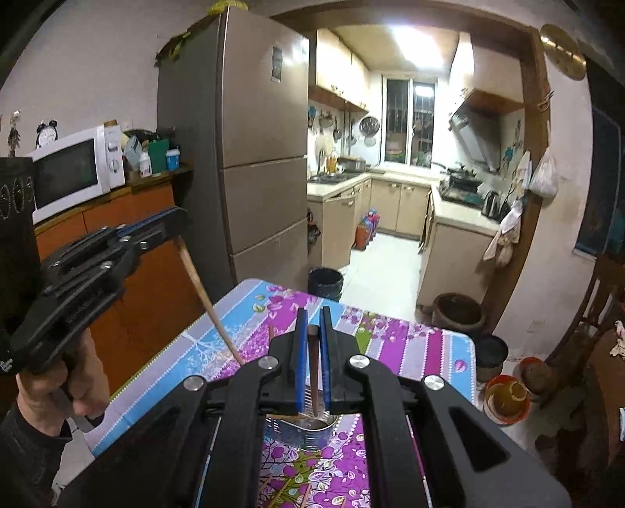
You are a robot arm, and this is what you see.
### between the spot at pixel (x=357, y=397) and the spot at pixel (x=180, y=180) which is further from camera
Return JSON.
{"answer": "spot at pixel (x=180, y=180)"}

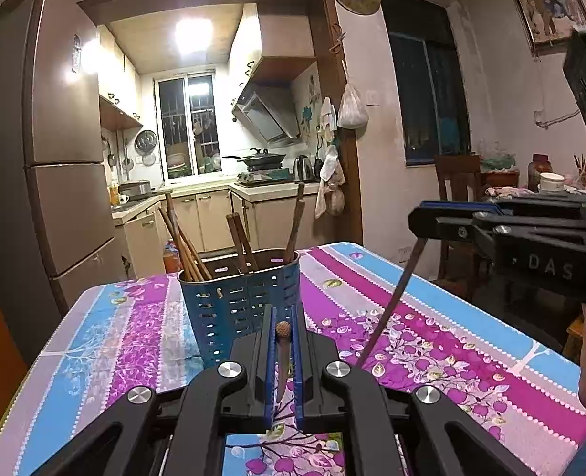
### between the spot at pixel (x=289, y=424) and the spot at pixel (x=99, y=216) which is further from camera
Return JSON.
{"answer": "spot at pixel (x=99, y=216)"}

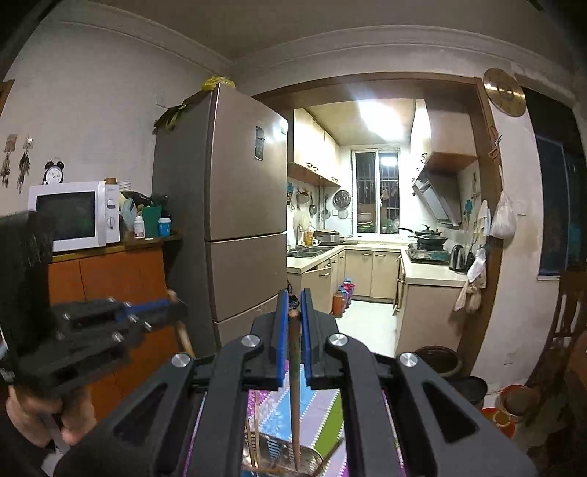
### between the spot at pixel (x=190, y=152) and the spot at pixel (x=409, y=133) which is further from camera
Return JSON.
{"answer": "spot at pixel (x=409, y=133)"}

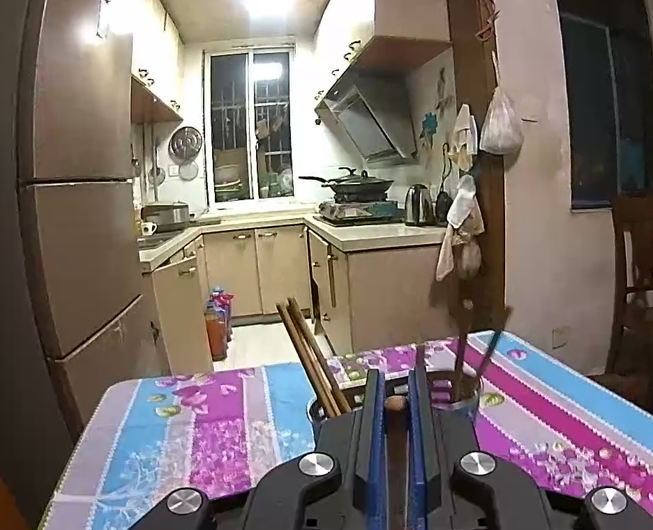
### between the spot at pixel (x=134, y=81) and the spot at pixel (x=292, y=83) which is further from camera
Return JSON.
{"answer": "spot at pixel (x=292, y=83)"}

